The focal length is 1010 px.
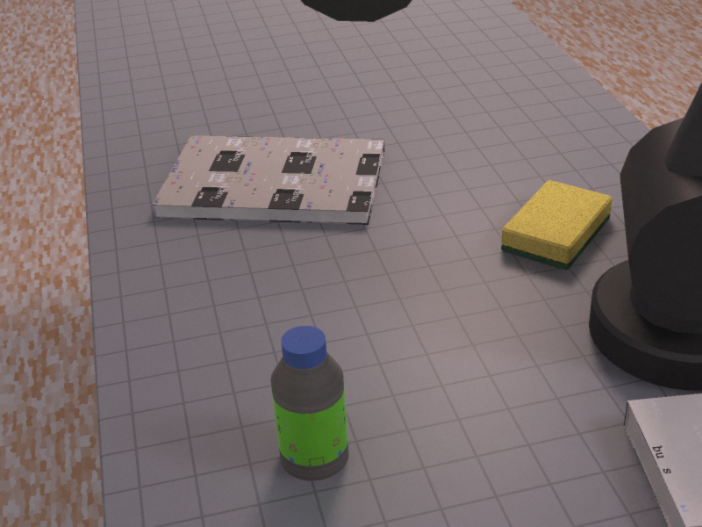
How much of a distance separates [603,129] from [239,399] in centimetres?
56.5

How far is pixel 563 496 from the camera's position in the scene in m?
0.692

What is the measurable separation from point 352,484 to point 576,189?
0.413 meters

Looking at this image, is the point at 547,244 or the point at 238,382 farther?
the point at 547,244

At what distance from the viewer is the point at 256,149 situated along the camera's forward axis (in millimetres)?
1096

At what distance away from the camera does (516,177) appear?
1.050 meters

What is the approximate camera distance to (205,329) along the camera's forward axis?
865 mm

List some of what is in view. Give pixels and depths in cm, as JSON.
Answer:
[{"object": "book", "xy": [273, 180], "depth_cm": 103.9}, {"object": "bottle", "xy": [310, 407], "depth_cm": 67.5}, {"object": "sponge", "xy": [556, 224], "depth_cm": 92.8}]

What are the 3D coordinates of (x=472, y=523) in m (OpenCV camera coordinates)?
(0.082, 0.175, 0.676)

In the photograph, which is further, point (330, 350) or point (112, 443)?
point (330, 350)

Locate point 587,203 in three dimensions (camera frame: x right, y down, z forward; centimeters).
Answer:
(22.5, -5.7, 95.5)

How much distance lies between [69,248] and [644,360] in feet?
5.776

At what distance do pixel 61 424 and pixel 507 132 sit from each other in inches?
42.13

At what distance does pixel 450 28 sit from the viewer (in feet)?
4.576

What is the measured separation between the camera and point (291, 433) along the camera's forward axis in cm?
69.3

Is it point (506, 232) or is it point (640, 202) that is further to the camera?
point (506, 232)

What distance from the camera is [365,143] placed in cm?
109.6

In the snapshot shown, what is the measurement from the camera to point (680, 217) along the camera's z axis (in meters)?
0.699
